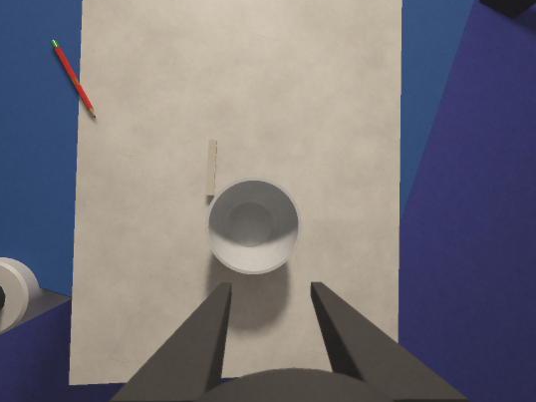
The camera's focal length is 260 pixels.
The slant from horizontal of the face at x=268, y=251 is 59°.
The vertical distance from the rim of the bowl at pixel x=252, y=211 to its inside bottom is 50 mm.
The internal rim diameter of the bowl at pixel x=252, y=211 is 105 mm.
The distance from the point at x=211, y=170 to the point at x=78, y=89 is 193 mm.
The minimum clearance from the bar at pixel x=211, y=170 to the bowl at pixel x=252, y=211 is 21 mm.
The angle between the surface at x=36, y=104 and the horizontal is 0°.
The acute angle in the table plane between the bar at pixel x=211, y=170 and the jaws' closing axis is 87°.
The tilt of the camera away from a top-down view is 10°.
